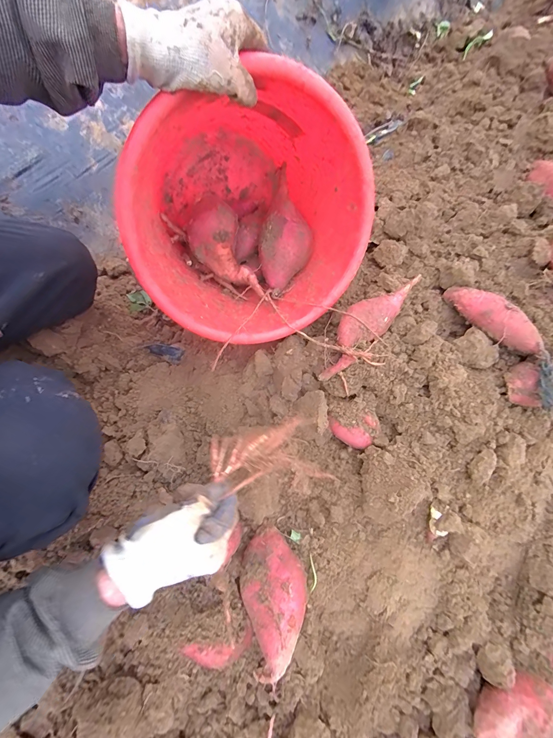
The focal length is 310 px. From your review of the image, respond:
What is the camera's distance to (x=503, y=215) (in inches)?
22.90

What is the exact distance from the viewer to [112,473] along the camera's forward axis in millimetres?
509

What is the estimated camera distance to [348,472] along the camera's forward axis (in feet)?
1.672

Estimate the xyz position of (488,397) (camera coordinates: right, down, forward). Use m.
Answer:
(0.332, 0.045, 0.493)

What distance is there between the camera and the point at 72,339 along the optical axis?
0.542m

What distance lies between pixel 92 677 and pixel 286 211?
2.383 feet

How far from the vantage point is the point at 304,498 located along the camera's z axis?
50.7cm

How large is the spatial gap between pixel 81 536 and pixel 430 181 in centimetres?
92.1

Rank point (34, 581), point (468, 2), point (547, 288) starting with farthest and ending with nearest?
point (468, 2)
point (547, 288)
point (34, 581)

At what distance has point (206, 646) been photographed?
1.288 feet

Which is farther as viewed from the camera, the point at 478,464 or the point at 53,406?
the point at 478,464

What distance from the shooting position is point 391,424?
51.8cm

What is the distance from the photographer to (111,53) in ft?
0.928

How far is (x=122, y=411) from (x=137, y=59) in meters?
0.456

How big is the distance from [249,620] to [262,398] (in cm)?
30.6

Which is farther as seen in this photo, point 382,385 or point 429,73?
point 429,73

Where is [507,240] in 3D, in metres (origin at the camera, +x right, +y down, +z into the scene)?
(0.420, -0.234, 0.573)

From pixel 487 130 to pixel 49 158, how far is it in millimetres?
978

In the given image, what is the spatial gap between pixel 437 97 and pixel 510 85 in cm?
17.1

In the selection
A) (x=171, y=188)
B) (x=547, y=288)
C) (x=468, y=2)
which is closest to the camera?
(x=547, y=288)

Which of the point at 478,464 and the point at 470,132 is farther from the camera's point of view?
the point at 470,132

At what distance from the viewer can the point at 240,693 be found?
410mm

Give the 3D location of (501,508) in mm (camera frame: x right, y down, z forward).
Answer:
(380, 235, 529)
